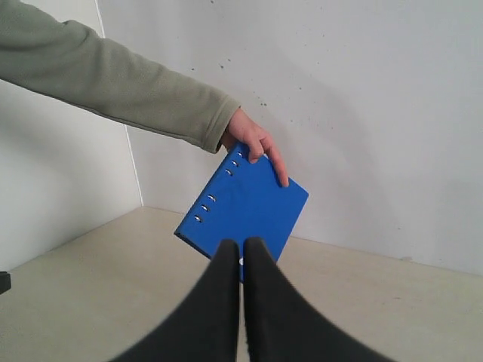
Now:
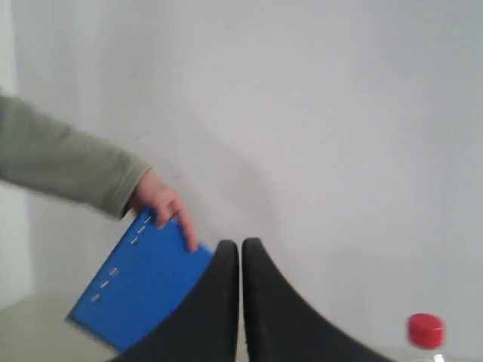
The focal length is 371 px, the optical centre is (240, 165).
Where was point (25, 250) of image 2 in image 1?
[133, 172]
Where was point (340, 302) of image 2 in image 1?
[446, 238]
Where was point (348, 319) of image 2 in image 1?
[454, 255]
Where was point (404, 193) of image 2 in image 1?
out of view
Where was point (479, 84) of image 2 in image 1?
out of view
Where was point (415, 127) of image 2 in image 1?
out of view
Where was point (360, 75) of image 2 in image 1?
out of view
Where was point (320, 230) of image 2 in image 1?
[429, 161]
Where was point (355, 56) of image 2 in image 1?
out of view
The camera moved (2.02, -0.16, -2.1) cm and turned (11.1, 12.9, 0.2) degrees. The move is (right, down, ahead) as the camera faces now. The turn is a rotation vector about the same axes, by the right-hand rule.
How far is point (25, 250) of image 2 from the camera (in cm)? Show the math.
In image 1: (133, 172)
Lens distortion: small
Corrected for the turn = (133, 172) rotated by (-11.1, -12.9, -0.2) degrees = (30, 250)
Shift in x = 30 − 25 = 5 px, too small to triangulate
Depth by eye ≈ 103.5 cm
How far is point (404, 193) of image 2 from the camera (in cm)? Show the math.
In image 1: out of view, so can't triangulate
Depth by eye ≈ 64.9 cm
